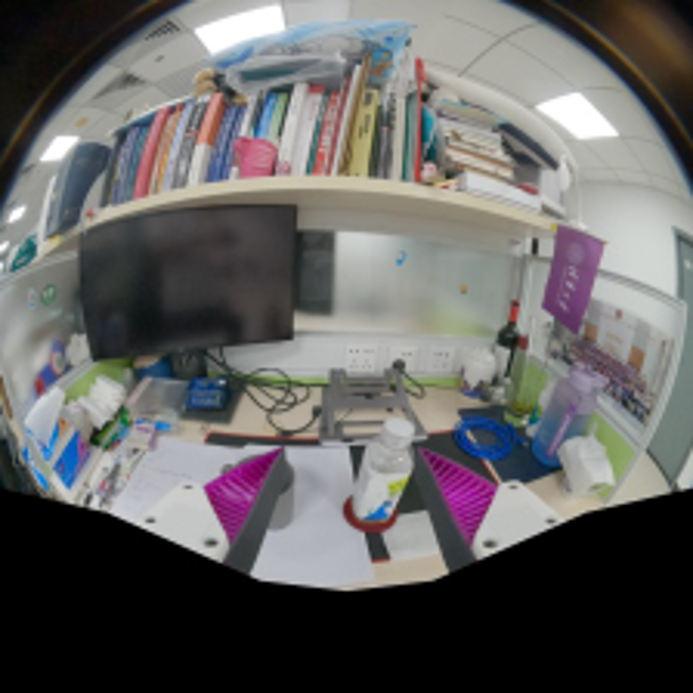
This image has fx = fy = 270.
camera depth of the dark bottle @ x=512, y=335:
663mm
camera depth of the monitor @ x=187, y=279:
495mm
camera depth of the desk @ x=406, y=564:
275mm
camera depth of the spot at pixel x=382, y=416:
629mm
